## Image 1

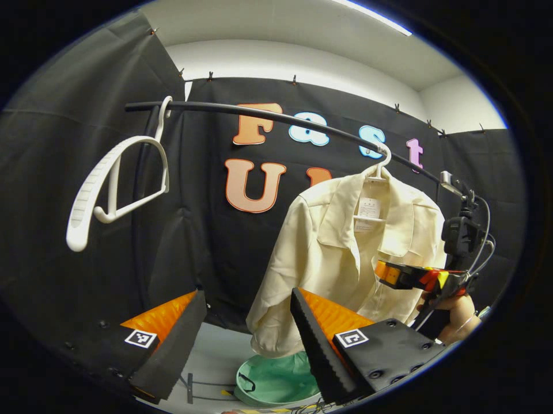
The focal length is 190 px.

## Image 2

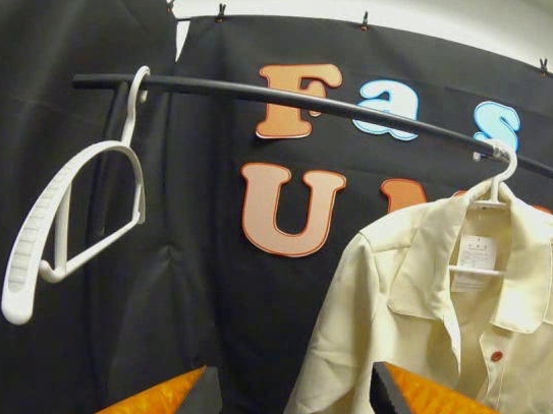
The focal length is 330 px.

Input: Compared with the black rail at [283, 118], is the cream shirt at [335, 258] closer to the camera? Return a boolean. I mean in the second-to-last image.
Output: false
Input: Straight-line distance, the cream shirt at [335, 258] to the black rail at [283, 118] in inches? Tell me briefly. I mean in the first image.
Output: Best guess: 13.0 in.
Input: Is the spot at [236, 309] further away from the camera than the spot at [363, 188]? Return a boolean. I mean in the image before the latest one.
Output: true
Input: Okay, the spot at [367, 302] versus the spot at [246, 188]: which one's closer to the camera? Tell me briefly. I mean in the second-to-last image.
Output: Should be the spot at [367, 302].
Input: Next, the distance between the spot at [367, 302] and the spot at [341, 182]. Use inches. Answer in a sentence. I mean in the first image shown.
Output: I get 12.5 in.
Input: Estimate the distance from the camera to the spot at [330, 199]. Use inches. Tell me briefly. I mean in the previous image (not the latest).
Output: Roughly 15.3 in from the viewpoint.
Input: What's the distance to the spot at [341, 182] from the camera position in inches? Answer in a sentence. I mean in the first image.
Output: It's about 15.1 in away.
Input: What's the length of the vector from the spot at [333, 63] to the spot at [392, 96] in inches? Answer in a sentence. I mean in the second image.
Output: They're about 10.1 in apart.
